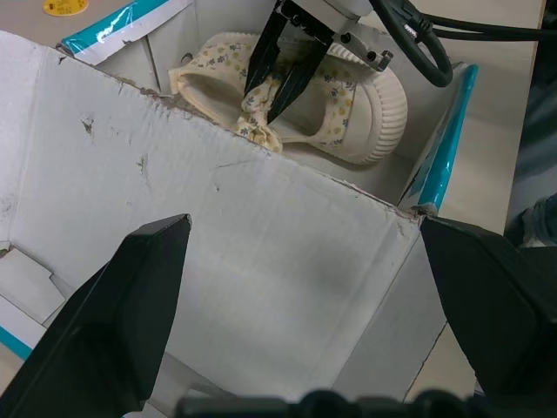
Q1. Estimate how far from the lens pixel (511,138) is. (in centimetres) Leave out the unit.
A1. 29.3

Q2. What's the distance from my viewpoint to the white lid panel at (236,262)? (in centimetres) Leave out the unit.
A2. 15.2

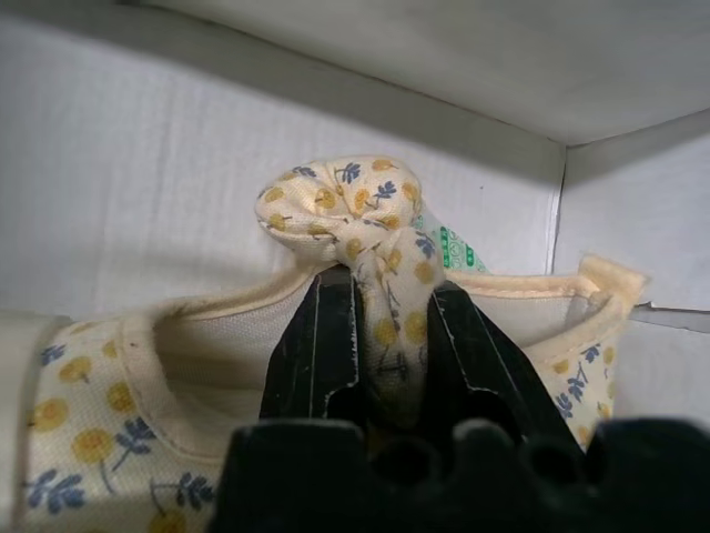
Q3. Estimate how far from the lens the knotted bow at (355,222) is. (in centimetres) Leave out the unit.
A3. 9.5

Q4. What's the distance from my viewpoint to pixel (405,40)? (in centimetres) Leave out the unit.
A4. 12.6

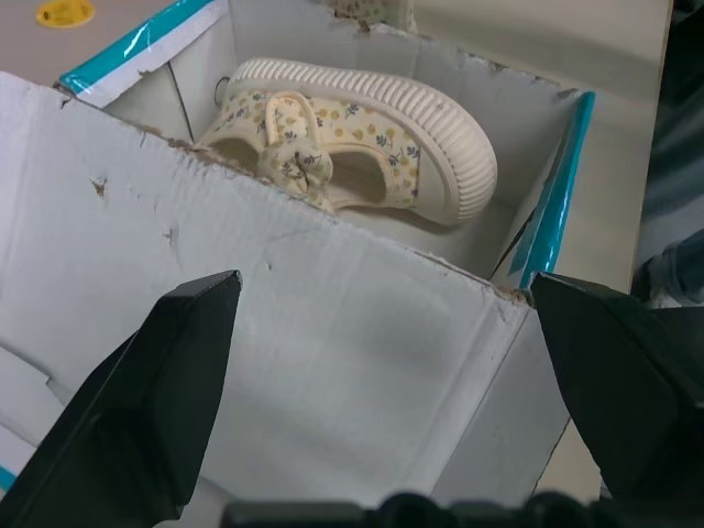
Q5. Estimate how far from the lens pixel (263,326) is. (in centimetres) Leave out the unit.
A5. 15.5

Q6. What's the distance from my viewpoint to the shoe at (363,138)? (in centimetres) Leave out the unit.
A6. 21.7

